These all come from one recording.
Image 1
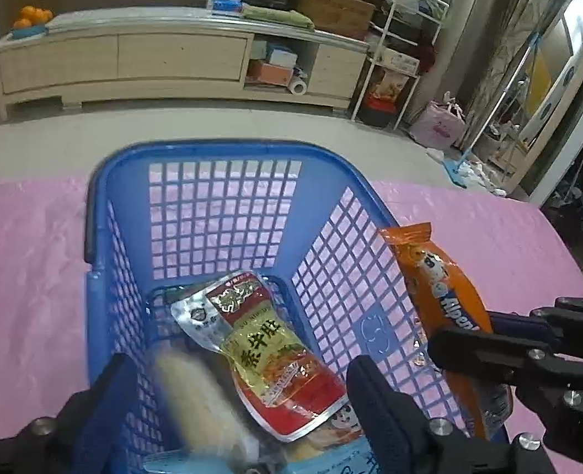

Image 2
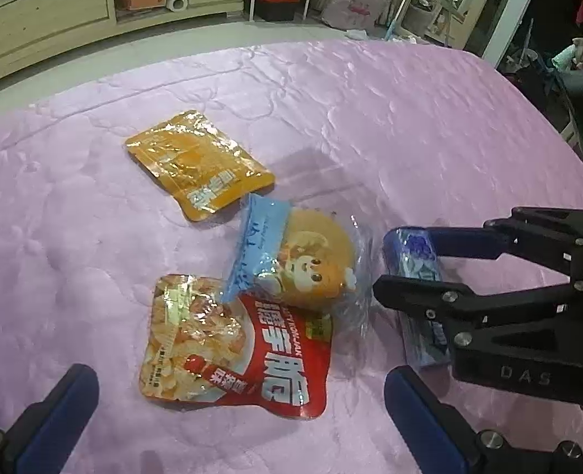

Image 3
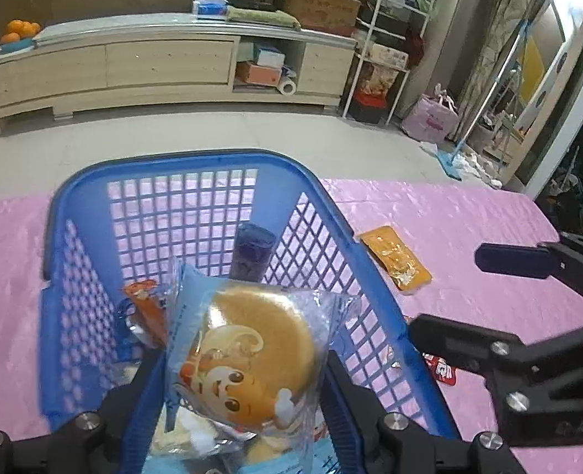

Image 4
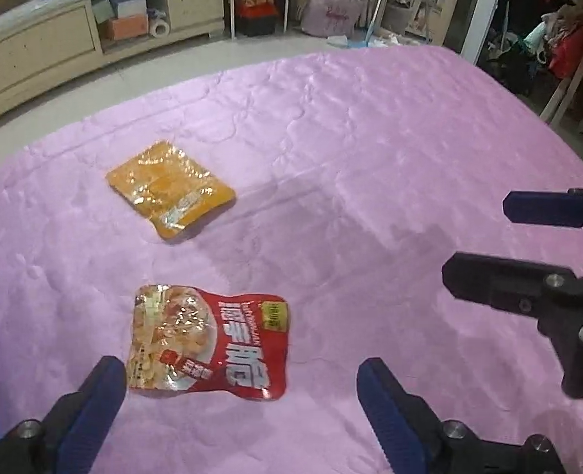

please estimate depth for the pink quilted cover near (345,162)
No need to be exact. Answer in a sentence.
It's about 26 cm away.
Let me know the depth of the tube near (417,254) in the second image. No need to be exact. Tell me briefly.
Estimated at 17 cm.
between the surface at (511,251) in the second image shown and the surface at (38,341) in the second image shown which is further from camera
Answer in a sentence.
That's the surface at (511,251) in the second image shown.
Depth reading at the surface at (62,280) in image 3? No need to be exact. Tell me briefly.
Looks like 14 cm.
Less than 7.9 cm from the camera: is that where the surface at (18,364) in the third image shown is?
No.
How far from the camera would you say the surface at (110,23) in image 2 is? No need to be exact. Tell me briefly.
Around 99 cm.
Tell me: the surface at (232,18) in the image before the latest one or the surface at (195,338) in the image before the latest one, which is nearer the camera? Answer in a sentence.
The surface at (195,338) in the image before the latest one is closer.
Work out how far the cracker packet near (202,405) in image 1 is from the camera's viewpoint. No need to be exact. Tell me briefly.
Maybe 17 cm.
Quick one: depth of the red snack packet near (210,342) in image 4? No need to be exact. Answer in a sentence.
That's 16 cm.
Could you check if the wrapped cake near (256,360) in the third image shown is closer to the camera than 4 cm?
No.
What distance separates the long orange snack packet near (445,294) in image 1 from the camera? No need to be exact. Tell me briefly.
About 12 cm.
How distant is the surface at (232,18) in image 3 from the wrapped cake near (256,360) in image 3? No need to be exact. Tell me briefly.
Roughly 147 cm in a straight line.
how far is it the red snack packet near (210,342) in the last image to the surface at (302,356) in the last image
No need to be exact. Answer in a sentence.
They're about 5 cm apart.
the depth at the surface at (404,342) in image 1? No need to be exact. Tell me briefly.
Approximately 19 cm.
